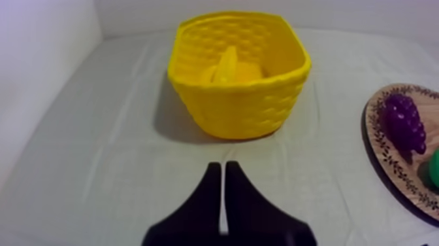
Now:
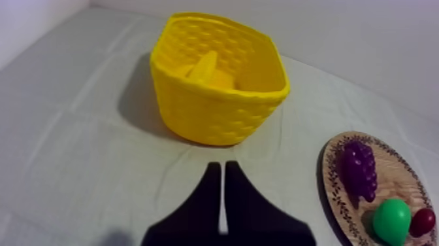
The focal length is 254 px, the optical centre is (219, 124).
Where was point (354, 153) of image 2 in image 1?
[395, 107]
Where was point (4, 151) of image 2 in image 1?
[58, 197]
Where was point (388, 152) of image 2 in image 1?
[431, 96]
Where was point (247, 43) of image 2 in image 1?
[261, 28]
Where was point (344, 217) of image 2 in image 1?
[399, 176]
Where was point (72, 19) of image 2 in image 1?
[89, 57]
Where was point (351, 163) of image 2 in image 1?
[394, 119]
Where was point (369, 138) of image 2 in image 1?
[408, 87]
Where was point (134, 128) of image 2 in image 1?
[174, 142]
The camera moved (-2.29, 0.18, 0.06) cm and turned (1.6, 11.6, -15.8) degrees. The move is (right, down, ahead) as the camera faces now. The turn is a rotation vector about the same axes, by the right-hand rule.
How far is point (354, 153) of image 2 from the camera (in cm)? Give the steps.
Match in image 1: (395, 107)
Lens distortion: too large to triangulate
Depth ≈ 38.4 cm
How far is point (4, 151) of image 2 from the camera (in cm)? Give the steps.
Match in image 1: (58, 197)
Lens distortion: too large to triangulate
Depth ≈ 25.3 cm
